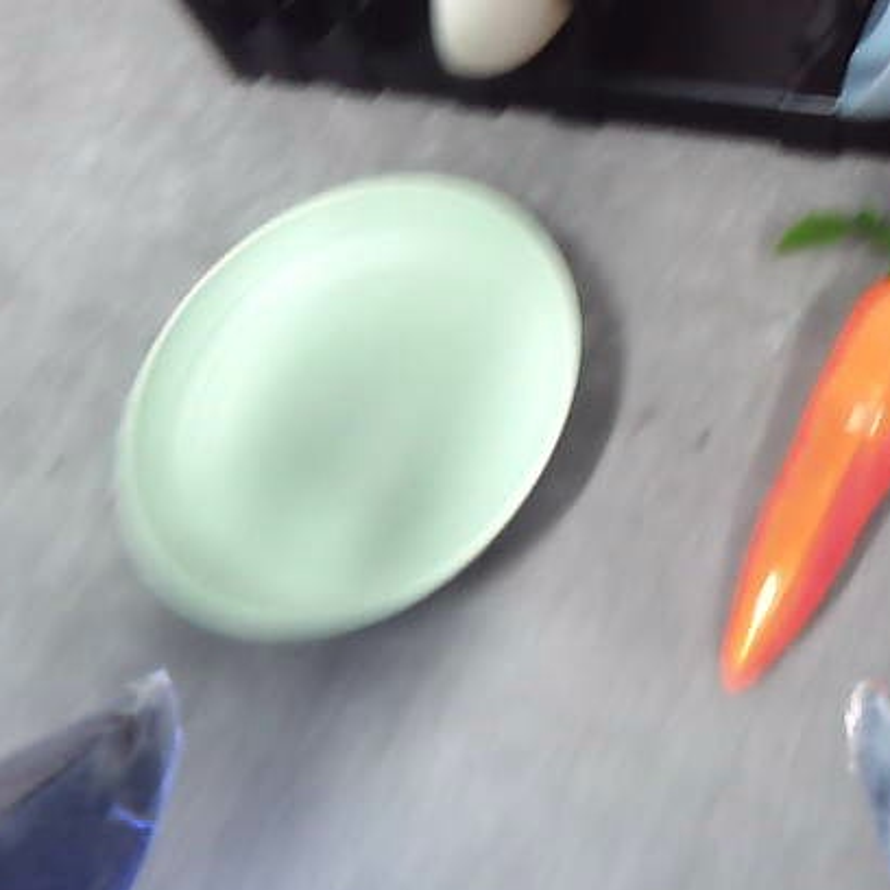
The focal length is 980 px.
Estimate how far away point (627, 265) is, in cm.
40.1
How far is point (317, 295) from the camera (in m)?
0.45
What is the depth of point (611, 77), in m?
0.41
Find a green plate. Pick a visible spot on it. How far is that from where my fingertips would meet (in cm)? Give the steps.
Where the fingertips would meet: pixel (520, 710), depth: about 13.4 cm
Green plate: pixel (345, 409), depth: about 41.8 cm
Forward = object depth - fingertip depth = 41.8 - 13.4 = 28.4 cm
Right of the fingertips: about -7.5 cm
Down from the fingertips: about -7.3 cm
Distance = sqrt(forward^2 + right^2 + down^2) = sqrt(28.4^2 + (-7.5)^2 + (-7.3)^2) = 30.3 cm
